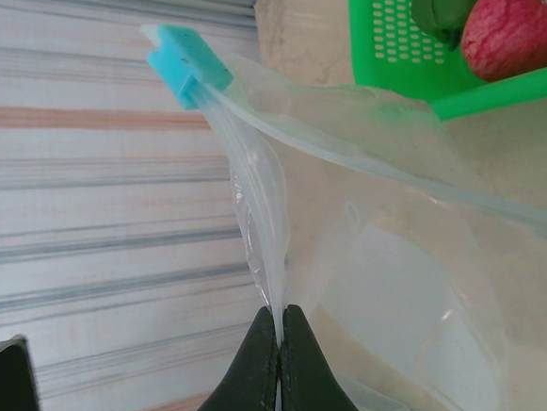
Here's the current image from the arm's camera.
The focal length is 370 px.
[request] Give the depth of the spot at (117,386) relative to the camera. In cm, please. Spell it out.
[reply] Sixty-two centimetres
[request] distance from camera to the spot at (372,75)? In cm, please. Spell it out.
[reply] Thirty-two centimetres
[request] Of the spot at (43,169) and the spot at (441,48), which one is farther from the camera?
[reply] The spot at (43,169)
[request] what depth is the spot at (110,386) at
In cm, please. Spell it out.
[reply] Sixty-one centimetres
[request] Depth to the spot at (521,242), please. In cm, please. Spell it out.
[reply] Thirty-one centimetres
